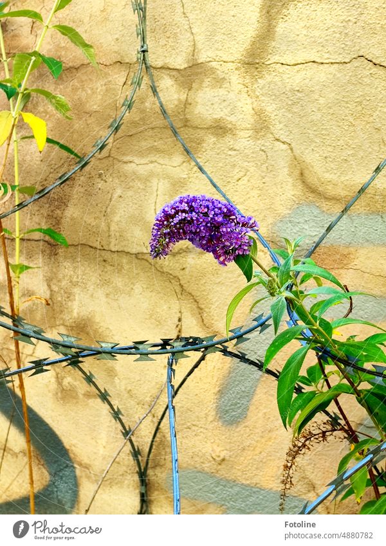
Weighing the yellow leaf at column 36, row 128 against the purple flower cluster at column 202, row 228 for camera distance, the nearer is the purple flower cluster.
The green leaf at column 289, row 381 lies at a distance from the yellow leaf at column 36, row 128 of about 60 centimeters.
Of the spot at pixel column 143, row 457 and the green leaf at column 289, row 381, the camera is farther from the spot at pixel column 143, row 457.
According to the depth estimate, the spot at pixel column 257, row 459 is 161 centimeters from the camera.
